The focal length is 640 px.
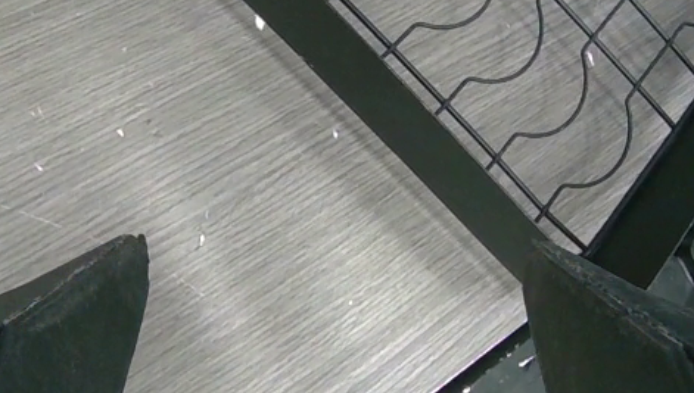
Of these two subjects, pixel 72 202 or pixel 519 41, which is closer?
pixel 72 202

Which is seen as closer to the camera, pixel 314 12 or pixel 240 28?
pixel 314 12

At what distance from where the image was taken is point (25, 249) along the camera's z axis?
250mm

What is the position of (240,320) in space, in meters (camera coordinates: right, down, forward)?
(-0.046, 0.053, 0.275)

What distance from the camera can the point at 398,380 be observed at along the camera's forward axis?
295mm

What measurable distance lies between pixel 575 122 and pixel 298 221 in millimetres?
165

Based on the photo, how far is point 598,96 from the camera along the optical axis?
0.353 meters

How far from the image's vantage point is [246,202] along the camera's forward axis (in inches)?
11.07

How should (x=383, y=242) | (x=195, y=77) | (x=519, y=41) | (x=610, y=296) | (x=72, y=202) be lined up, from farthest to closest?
(x=519, y=41) > (x=383, y=242) > (x=195, y=77) > (x=72, y=202) > (x=610, y=296)

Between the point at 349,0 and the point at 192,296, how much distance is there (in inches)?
6.22

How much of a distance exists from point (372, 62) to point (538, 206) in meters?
0.124

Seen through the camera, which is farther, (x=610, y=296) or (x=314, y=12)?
(x=314, y=12)

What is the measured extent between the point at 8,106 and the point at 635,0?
0.334 metres

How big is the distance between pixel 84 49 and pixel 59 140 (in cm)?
4.1

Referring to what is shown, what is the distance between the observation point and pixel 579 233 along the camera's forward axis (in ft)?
1.106

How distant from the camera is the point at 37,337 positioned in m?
0.098

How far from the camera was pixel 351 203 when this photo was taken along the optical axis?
298 mm

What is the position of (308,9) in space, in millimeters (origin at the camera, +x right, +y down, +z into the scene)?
(-16, -79, 266)

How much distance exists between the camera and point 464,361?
30.7 cm

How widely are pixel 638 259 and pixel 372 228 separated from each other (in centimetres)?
11.9

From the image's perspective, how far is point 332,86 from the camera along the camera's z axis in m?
0.297

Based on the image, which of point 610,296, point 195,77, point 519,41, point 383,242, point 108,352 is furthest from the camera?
point 519,41

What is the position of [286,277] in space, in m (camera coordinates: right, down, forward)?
(-0.027, 0.036, 0.284)
